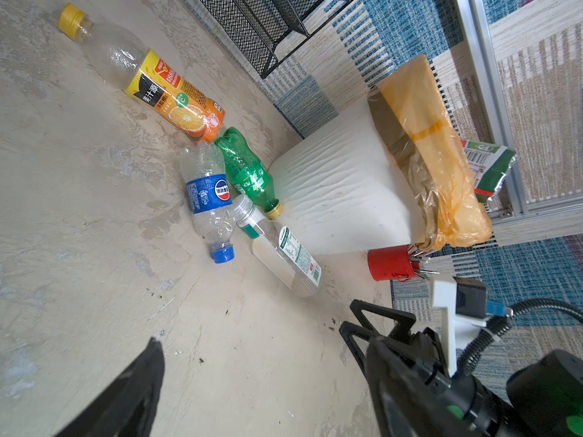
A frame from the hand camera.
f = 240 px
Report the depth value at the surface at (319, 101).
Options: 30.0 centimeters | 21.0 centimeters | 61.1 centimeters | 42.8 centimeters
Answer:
61.1 centimeters
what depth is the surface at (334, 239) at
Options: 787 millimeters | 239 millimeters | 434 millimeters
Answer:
434 millimeters
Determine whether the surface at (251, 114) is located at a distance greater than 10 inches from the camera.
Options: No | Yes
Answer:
Yes
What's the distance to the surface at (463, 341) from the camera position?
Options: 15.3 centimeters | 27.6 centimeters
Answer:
27.6 centimeters
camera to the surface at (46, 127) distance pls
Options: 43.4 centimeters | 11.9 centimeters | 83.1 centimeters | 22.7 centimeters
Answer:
22.7 centimeters
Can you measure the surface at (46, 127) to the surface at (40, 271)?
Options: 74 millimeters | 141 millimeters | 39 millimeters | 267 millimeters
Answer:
141 millimeters
